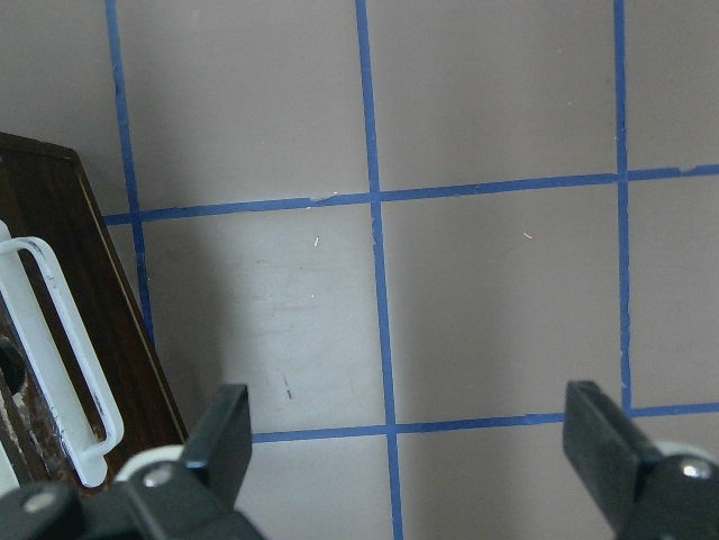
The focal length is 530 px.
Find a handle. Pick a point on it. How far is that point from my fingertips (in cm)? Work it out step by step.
Where the fingertips would meet: at (406, 395), depth ≈ 15.9 cm
Handle: at (85, 452), depth ≈ 36.9 cm
Ahead = object depth - fingertip depth = 36.9 - 15.9 = 21.0 cm
Right of the fingertips ≈ -21.0 cm
Down from the fingertips ≈ 9.1 cm
Straight-line distance = sqrt(ahead^2 + right^2 + down^2) = sqrt(21.0^2 + (-21.0)^2 + 9.1^2) = 31.1 cm
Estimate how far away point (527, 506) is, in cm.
54.3
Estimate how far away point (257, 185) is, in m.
0.510
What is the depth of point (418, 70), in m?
0.495
